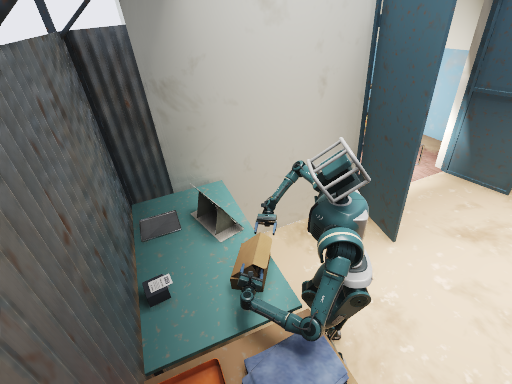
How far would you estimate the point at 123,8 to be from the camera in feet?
5.55

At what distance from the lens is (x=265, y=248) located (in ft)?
4.99

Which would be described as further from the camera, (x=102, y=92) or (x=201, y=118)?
(x=201, y=118)

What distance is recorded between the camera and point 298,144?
2660 mm

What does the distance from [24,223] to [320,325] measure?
0.97 meters

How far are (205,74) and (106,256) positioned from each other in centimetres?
142.0

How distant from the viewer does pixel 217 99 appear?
2.17m

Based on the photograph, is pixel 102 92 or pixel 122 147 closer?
pixel 102 92

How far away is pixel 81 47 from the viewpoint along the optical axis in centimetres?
171.0

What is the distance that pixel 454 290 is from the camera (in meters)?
2.29

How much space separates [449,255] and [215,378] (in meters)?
2.41

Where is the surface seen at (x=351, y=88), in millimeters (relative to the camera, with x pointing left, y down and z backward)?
(-865, -937, -2586)

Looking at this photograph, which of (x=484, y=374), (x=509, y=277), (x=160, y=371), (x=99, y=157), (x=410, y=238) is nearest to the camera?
(x=160, y=371)

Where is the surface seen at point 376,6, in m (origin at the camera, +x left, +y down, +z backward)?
(-0.965, -1.486, -2.287)

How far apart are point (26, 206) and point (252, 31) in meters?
1.86

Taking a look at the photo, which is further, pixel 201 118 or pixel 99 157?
pixel 201 118

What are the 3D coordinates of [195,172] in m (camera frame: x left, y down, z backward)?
(0.507, -0.163, -2.392)

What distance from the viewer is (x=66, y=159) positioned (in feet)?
3.60

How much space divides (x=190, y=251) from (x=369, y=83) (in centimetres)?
214.2

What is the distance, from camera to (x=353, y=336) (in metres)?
2.05

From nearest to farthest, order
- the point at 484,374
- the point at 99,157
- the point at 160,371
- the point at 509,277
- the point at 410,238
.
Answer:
the point at 160,371, the point at 99,157, the point at 484,374, the point at 509,277, the point at 410,238

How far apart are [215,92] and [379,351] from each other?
2.17 m

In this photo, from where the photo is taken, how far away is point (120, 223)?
173.6 centimetres
